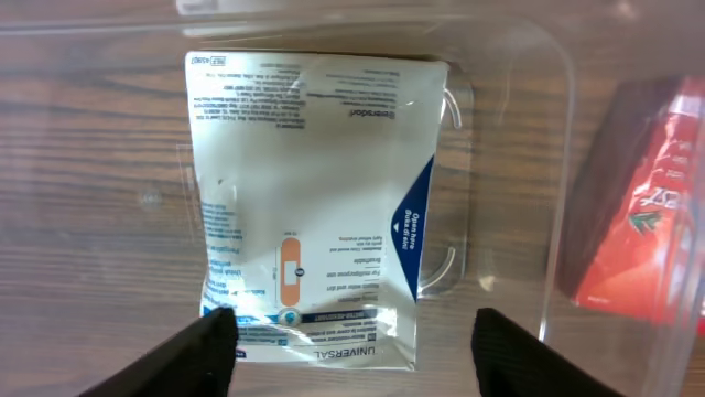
* **depth to the flat white pouch at (314,175):** 12 cm
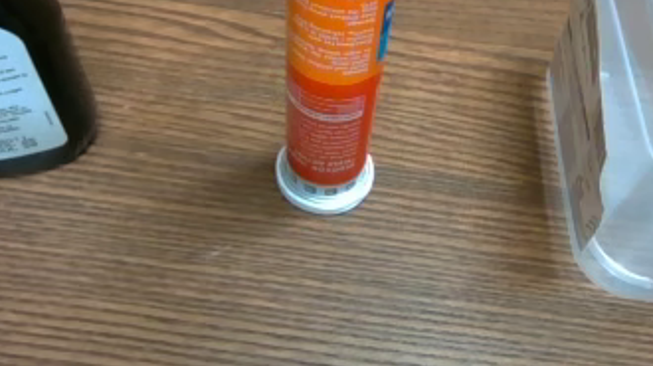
* **depth to the orange tube at (339,24):** 15 cm
